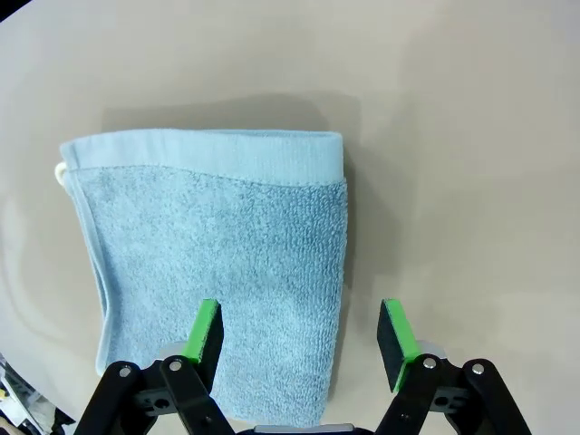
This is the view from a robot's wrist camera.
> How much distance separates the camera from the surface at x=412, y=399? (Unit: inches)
3.0 in
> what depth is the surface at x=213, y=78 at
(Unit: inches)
5.9 in
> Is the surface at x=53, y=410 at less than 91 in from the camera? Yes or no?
Yes
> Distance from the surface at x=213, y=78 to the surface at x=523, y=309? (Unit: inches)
7.9 in
